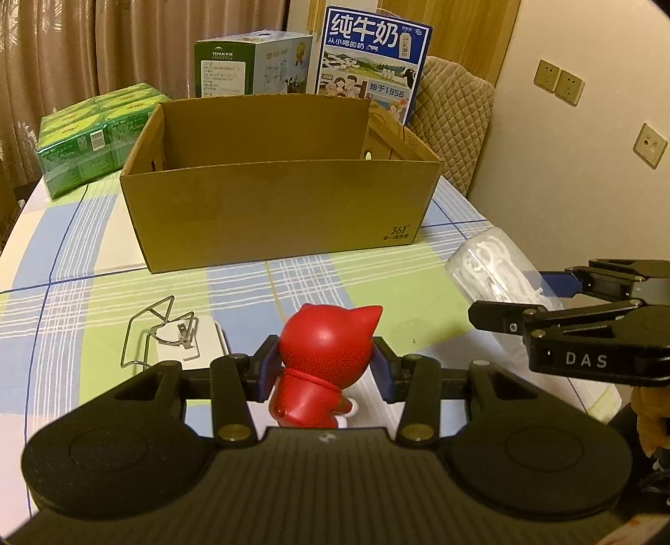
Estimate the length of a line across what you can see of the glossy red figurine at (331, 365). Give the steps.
Physical size ~ 3.7 cm
Opposite edges: (281, 358), (364, 371)
Size in the image = sqrt((364 - 281)**2 + (371 - 358)**2) = 84 px
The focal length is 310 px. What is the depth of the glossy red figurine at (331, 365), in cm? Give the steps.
Depth = focal length * physical size / size in the image = 310 * 3.7 / 84 = 13.7 cm
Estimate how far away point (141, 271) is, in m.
0.317
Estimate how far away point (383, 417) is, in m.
0.246
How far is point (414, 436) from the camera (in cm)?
5.9
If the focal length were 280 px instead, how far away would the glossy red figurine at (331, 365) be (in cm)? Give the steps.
Depth = focal length * physical size / size in the image = 280 * 3.7 / 84 = 12.3 cm
